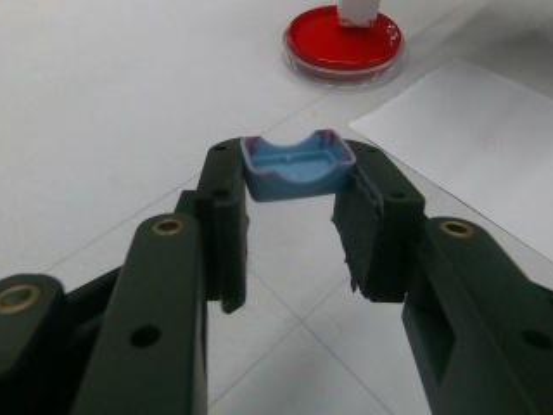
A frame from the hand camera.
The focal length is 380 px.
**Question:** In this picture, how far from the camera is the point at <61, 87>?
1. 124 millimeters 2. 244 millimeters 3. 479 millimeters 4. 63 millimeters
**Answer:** 2. 244 millimeters

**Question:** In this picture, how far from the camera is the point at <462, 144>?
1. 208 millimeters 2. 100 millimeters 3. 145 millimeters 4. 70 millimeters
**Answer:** 1. 208 millimeters

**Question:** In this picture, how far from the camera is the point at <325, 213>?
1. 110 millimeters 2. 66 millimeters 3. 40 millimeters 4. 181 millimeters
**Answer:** 4. 181 millimeters

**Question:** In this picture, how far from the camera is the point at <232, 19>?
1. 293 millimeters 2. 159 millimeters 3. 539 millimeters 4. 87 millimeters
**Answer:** 1. 293 millimeters

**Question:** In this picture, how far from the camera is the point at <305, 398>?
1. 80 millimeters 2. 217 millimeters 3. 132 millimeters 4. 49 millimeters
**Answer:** 3. 132 millimeters

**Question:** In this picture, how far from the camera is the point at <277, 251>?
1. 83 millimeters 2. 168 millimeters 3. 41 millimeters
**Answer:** 2. 168 millimeters

